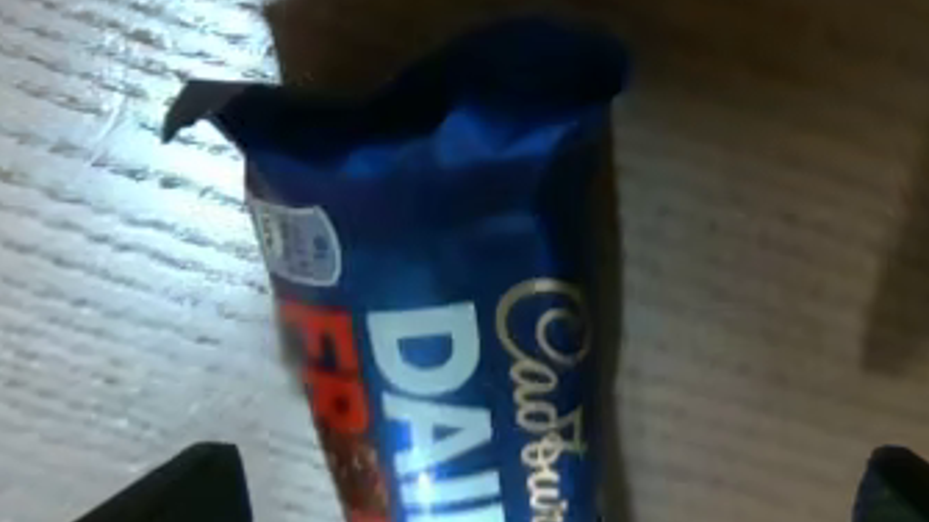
up or down in the picture so the gripper points at the chocolate bar at pixel x=456, y=312
Answer: Up.
